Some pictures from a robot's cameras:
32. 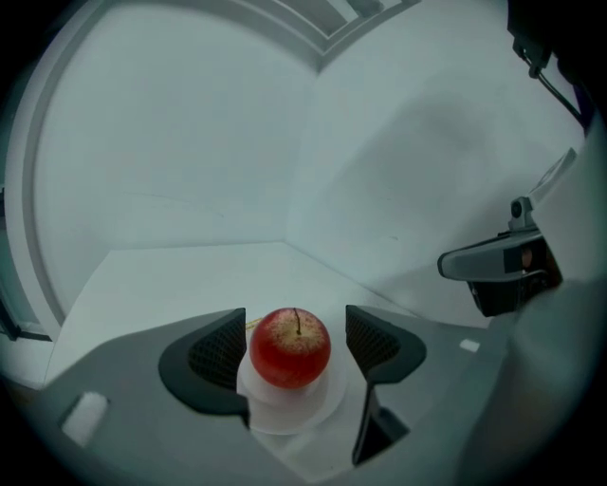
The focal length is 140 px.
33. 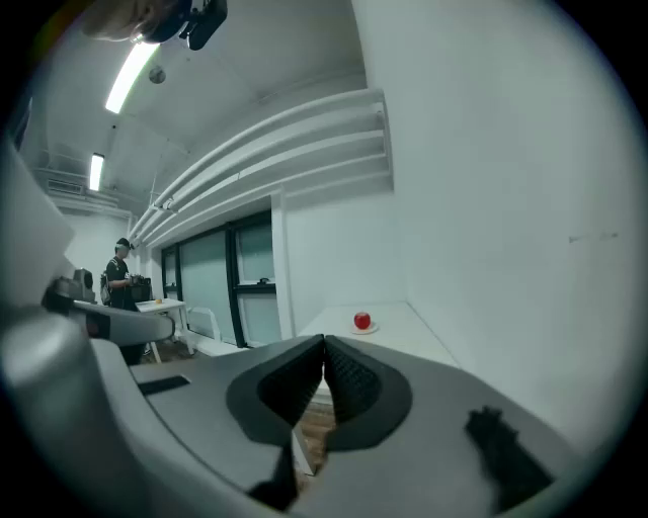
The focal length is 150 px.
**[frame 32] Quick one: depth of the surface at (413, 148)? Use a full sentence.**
Seen from the camera, the surface at (413, 148) lies at a depth of 0.268 meters.

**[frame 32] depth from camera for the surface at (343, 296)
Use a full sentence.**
Measured from the camera, the surface at (343, 296) is 0.311 meters away.

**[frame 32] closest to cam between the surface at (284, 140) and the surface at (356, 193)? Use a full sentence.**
Checking the surface at (284, 140) against the surface at (356, 193), the one with less depth is the surface at (356, 193).

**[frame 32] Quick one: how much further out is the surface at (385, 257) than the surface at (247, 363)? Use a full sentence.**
Taking the surface at (247, 363) as the reference, the surface at (385, 257) is farther away by 0.213 meters.

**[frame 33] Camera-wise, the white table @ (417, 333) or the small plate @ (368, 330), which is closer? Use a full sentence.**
In the comparison between the white table @ (417, 333) and the small plate @ (368, 330), the closer to the camera is the white table.

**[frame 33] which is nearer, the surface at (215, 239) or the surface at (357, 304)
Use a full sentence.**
Checking the surface at (215, 239) against the surface at (357, 304), the one with less depth is the surface at (357, 304).

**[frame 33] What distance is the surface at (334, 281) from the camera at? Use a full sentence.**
The distance from the camera to the surface at (334, 281) is 1.134 meters.

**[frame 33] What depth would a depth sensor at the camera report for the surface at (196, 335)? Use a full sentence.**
The depth of the surface at (196, 335) is 1.930 meters.

